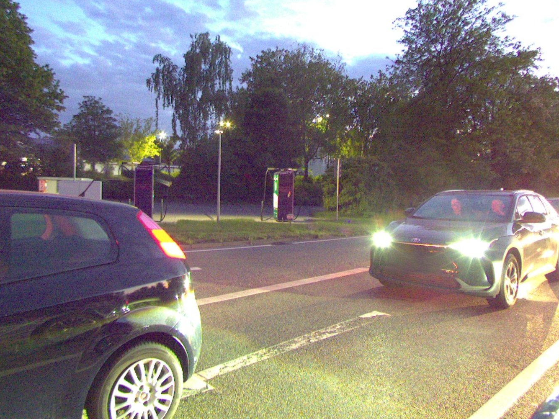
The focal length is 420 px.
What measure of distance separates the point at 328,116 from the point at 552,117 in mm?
19166

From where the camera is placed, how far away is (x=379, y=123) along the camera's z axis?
56.2 m

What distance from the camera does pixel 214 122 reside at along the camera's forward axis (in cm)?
3513

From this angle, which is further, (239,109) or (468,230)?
(239,109)

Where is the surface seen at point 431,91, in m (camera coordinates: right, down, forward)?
(12.04, -9.10, 34.75)

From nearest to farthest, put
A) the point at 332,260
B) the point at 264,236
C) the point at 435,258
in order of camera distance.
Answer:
the point at 435,258 → the point at 332,260 → the point at 264,236

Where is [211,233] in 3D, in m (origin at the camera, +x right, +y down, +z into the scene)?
(-2.15, 0.74, 13.01)

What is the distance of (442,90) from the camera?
104ft

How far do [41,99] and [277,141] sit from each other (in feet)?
69.4

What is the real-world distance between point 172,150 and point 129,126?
15.3 metres

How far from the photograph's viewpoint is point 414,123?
33417 millimetres

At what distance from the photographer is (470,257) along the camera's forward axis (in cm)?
570

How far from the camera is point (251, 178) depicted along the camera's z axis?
36.2 meters

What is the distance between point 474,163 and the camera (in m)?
30.8

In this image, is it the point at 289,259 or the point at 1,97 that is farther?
the point at 1,97

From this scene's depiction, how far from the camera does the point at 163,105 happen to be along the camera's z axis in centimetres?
3356

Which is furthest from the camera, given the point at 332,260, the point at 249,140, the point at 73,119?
the point at 73,119

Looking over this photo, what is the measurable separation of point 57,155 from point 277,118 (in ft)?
62.8

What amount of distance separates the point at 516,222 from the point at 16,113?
21787 millimetres

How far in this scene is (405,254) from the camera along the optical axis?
6212 millimetres

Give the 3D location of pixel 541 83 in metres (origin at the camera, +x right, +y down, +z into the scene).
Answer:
(22.10, -10.42, 38.16)

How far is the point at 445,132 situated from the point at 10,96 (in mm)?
28346

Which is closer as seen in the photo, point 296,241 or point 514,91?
point 296,241
